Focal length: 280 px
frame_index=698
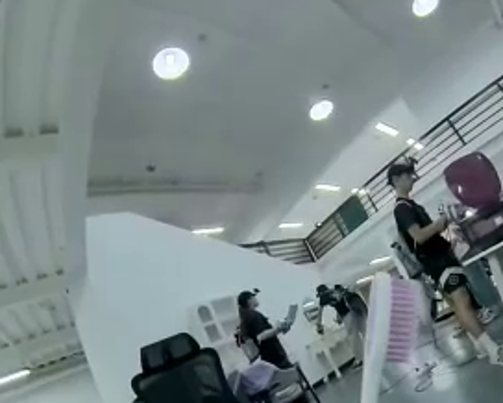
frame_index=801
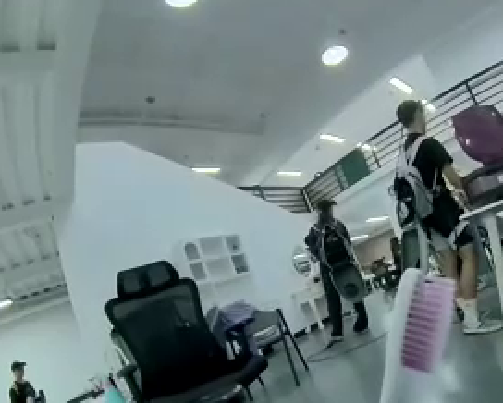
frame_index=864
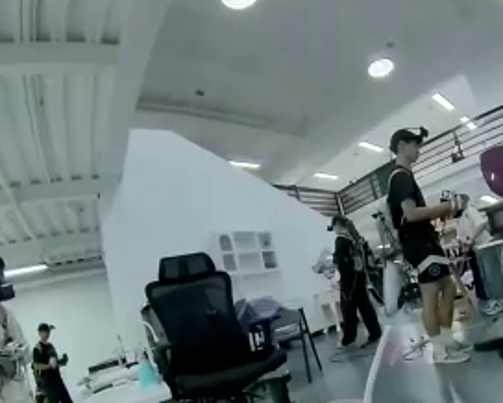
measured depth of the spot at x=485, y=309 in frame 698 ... 2.05 metres
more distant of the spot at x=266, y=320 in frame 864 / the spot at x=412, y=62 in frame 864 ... the spot at x=412, y=62 in frame 864
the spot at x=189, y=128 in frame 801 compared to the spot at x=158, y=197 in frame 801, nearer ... the spot at x=158, y=197 in frame 801
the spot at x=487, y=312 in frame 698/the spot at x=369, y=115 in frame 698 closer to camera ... the spot at x=487, y=312 in frame 698
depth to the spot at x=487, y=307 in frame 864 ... 2.07 metres
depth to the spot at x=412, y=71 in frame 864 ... 6.04 metres
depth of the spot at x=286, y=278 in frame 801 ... 4.67 metres
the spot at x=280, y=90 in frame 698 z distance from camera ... 6.34 metres
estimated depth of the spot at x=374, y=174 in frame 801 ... 6.12 metres
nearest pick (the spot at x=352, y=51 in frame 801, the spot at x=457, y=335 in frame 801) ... the spot at x=457, y=335 in frame 801
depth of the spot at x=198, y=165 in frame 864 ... 4.66 metres
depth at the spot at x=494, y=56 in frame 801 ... 4.07 metres
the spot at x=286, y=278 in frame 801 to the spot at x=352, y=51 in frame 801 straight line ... 5.37 metres
